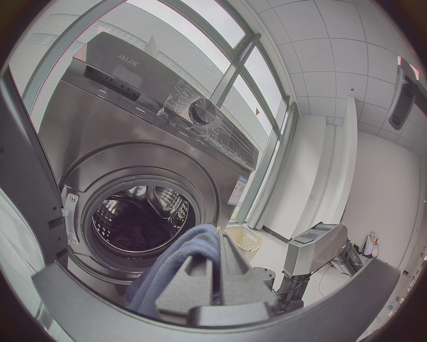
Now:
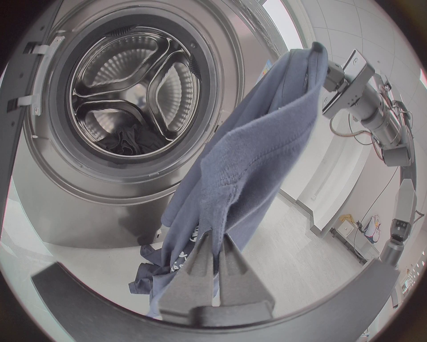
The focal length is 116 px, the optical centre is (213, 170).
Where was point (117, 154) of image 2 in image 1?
[133, 251]
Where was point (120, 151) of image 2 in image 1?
[134, 248]
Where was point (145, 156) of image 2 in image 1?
[154, 250]
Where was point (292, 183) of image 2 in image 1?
[283, 223]
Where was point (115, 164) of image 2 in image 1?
[135, 261]
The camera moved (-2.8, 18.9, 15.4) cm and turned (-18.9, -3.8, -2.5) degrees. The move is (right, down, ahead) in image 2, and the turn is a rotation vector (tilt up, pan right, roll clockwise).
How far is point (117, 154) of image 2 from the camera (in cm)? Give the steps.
Same point in image 1: (133, 251)
Lens distortion: too large to triangulate
Depth ≈ 22.6 cm
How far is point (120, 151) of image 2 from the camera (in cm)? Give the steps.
Same point in image 1: (134, 248)
Lens distortion: too large to triangulate
Depth ≈ 24.0 cm
